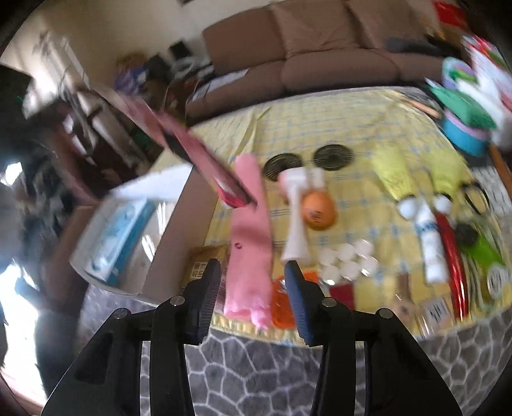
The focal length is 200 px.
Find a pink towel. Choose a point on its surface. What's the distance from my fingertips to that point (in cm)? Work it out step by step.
Where the fingertips would meet: pixel (252, 266), depth ≈ 12.9 cm
Pink towel: pixel (251, 242), depth ≈ 21.5 cm
Forward = object depth - fingertip depth = 21.5 - 12.9 = 8.6 cm
Right of the fingertips ≈ -0.1 cm
Down from the fingertips ≈ -0.3 cm
Distance = sqrt(forward^2 + right^2 + down^2) = sqrt(8.6^2 + (-0.1)^2 + (-0.3)^2) = 8.6 cm
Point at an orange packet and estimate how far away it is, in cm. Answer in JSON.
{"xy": [283, 304], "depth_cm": 16.2}
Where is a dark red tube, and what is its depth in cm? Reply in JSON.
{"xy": [342, 292], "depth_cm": 15.7}
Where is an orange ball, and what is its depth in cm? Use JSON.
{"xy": [318, 207], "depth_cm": 19.7}
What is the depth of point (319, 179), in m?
0.22
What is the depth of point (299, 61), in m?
0.85
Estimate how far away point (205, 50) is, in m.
1.26
